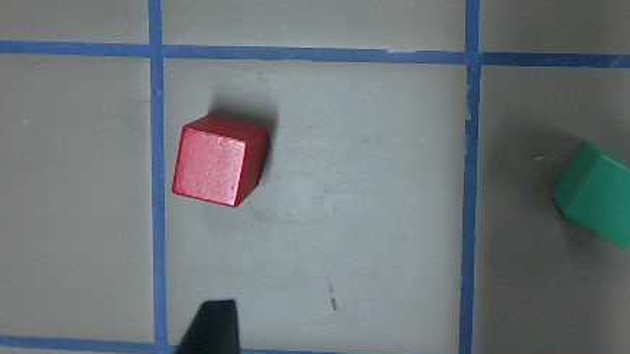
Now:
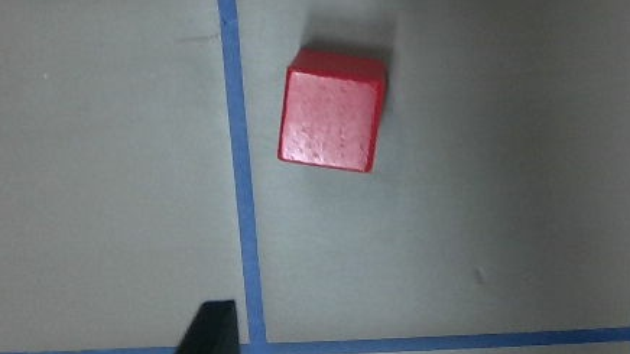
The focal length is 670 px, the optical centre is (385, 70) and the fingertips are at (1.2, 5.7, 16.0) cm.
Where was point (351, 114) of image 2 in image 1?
[225, 163]
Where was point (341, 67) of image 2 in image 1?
[224, 128]
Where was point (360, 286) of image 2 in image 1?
[240, 303]
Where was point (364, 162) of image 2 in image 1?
[234, 199]
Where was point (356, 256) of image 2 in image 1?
[236, 277]
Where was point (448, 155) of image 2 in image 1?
[312, 203]
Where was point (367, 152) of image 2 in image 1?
[236, 192]
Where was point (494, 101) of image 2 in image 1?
[348, 165]
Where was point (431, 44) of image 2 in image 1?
[303, 118]
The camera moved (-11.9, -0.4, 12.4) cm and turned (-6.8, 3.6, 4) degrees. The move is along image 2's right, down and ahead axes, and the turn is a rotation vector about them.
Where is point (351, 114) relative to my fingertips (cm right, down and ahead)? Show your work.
Same point in image 1: (225, 163)
Lens distortion: small
Corrected for the turn = (225, 163) rotated by (6.8, -3.6, -4) degrees = (186, 96)
Disparity in x = 186 - 351 = -165 px
Pixels from centre = 186 - 385 = -199 px
Depth = (focal length × move right - pixels from centre × move ahead) / disparity = (670 × (-11.9) - (-199) × 12.4) / (-165) = (-7973 - (-2467.6)) / (-165) = -5505.4 / (-165) = 33.4 cm
Right of the camera = (x - centre x) × depth / focal length = (351 - 385) × 33.4 / 670 = -1.7 cm
Down from the camera = (y - centre y) × depth / focal length = (114 - 70) × 33.4 / 670 = 2.2 cm
Offset = (right, down, depth) - fingertips = (-1.7, 2.2, 33.4) - (1.2, 5.7, 16.0) = (-2.9, -3.5, 17.4) cm
Between the fingers? no
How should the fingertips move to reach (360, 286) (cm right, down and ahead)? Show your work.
Same point in image 1: (240, 303)
Lens distortion: small
Corrected for the turn = (240, 303) rotated by (6.8, -3.6, -4) degrees = (215, 230)
Disparity in x = 215 - 360 = -145 px
Pixels from centre = 215 - 385 = -170 px
Depth = (focal length × move right - pixels from centre × move ahead) / disparity = (670 × (-11.9) - (-170) × 12.4) / (-145) = (-7973 - (-2108)) / (-145) = -5865 / (-145) = 40.4 cm
Right of the camera = (x - centre x) × depth / focal length = (360 - 385) × 40.4 / 670 = -1.5 cm
Down from the camera = (y - centre y) × depth / focal length = (286 - 70) × 40.4 / 670 = 13.0 cm
Offset = (right, down, depth) - fingertips = (-1.5, 13.0, 40.4) - (1.2, 5.7, 16.0) = (-2.7, 7.3, 24.4) cm
Between the fingers? no
